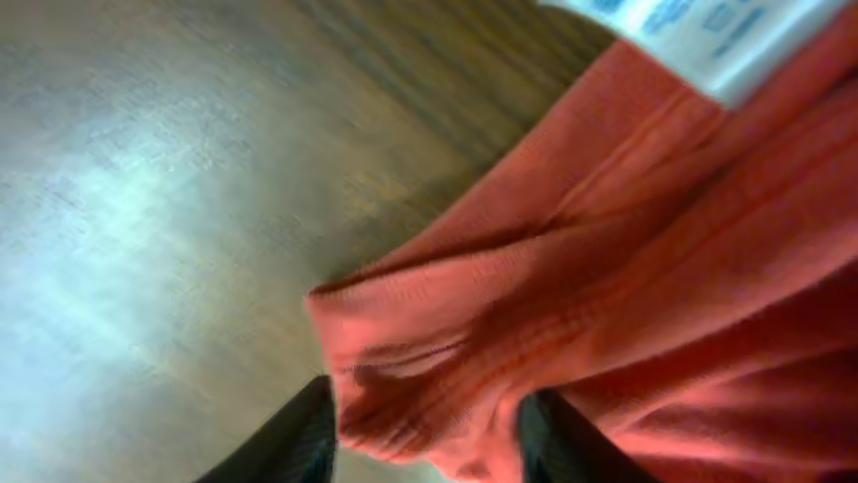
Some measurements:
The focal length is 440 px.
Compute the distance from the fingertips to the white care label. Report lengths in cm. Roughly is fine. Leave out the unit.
8
